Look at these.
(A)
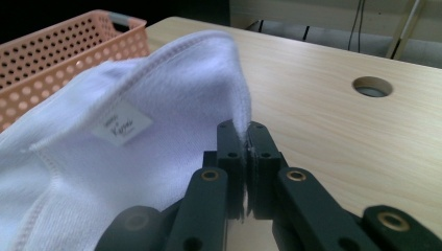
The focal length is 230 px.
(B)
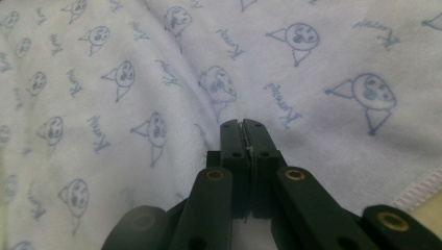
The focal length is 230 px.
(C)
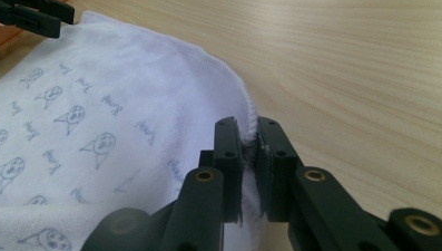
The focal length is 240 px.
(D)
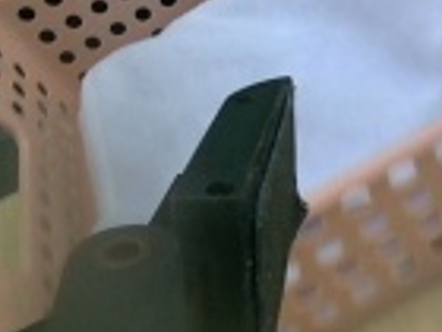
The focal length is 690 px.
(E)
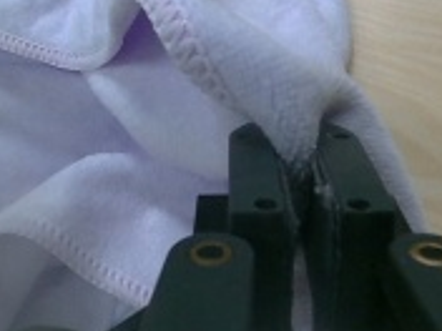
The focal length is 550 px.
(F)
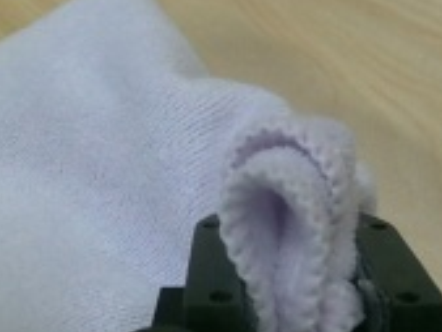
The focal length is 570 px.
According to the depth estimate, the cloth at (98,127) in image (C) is 0.187 m from the camera.
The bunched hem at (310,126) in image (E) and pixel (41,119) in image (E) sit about 0.119 m from each other.
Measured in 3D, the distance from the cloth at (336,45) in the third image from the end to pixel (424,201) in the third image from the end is 0.105 m.
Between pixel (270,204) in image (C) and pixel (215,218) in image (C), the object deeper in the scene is pixel (270,204) in image (C).
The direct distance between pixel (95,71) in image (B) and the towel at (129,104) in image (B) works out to 0.046 m.
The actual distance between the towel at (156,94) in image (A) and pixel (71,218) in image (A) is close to 0.120 m.
